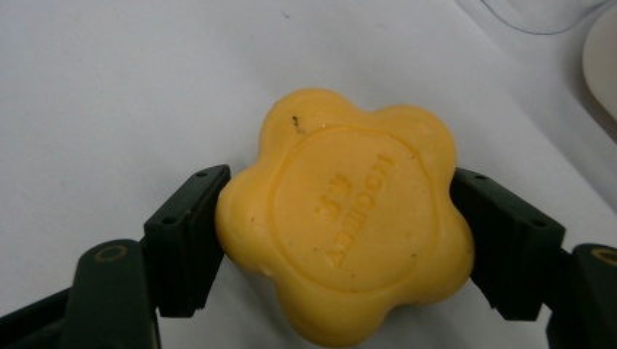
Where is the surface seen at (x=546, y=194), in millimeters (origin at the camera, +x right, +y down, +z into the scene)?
(83, 7, 109)

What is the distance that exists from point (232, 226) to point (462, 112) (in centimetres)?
9.0

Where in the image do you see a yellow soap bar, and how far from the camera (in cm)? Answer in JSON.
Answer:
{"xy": [347, 218], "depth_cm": 6.3}

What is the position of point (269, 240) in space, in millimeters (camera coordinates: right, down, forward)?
(-7, 13, 63)

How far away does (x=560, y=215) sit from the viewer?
0.108 meters

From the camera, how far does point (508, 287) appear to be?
69 millimetres

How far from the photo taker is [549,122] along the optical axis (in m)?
0.112

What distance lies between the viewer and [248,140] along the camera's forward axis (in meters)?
0.110

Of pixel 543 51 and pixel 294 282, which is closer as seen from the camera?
pixel 294 282

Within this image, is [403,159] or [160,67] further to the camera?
[160,67]

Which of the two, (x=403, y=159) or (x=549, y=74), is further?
(x=549, y=74)

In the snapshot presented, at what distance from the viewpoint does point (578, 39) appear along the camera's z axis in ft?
0.378

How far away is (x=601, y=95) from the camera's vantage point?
3.98 inches

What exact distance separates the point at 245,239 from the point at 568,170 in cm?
11.5

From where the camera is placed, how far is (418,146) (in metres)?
0.066

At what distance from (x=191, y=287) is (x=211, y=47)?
8.5 cm

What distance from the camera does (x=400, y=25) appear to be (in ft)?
0.379

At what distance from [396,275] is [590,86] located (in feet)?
0.324
